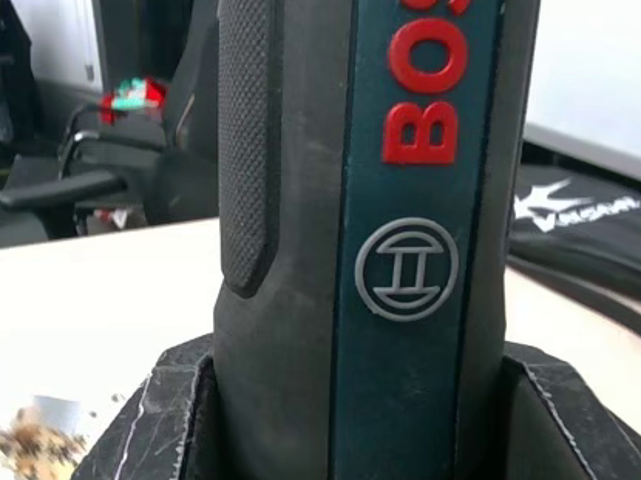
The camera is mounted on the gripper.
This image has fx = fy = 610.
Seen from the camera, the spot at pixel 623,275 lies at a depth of 21.2 inches.
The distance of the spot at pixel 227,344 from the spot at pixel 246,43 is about 1.3 inches.
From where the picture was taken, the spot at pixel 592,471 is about 2.3 inches away.
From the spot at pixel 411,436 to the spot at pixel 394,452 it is 0.1 inches.
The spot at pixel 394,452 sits 2.7 inches from the camera.
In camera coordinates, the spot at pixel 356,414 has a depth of 2.7 inches.
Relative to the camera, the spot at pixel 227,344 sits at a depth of 2.8 inches.
